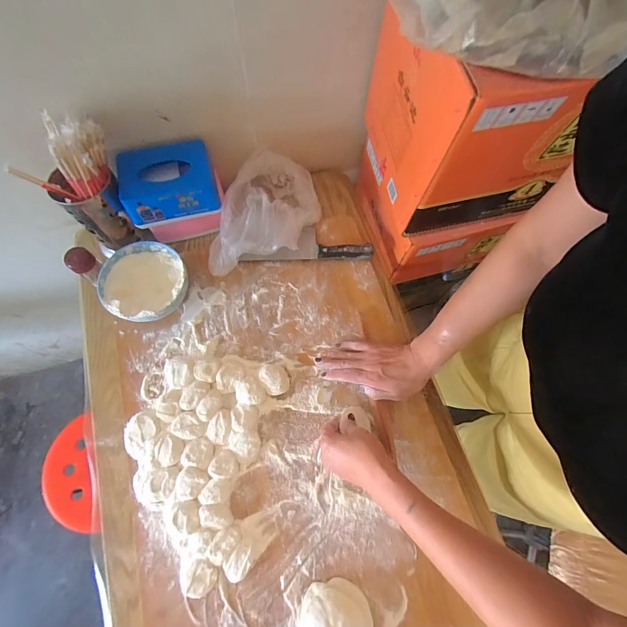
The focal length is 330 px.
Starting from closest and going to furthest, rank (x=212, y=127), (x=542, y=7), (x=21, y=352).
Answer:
1. (x=542, y=7)
2. (x=212, y=127)
3. (x=21, y=352)

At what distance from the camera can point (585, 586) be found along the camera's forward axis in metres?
0.68

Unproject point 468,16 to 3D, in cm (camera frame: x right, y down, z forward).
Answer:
(14.3, -27.5, 31.6)

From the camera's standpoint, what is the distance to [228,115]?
0.61 meters

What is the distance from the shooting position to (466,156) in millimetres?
426

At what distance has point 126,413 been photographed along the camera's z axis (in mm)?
555

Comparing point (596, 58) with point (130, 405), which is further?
point (130, 405)

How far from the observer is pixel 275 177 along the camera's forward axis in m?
0.70

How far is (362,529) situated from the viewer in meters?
0.50

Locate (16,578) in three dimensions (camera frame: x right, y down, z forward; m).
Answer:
(-0.938, 0.837, 1.033)

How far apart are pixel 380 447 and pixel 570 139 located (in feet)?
1.54

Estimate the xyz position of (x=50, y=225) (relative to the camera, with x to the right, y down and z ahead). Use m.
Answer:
(-0.592, -0.197, 0.751)

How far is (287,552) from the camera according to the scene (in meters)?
0.49

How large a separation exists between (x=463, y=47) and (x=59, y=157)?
0.53 metres

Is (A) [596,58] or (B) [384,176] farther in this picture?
(B) [384,176]

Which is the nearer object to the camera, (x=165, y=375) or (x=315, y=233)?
(x=165, y=375)

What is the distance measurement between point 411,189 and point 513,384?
325 mm

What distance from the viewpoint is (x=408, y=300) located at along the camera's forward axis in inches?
42.91

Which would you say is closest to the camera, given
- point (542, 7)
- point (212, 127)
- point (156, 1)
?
point (542, 7)

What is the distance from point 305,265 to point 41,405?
4.022 feet

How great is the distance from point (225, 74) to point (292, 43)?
11.8 cm

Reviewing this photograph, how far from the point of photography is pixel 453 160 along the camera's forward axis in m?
0.43

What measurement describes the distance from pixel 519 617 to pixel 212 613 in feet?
1.31
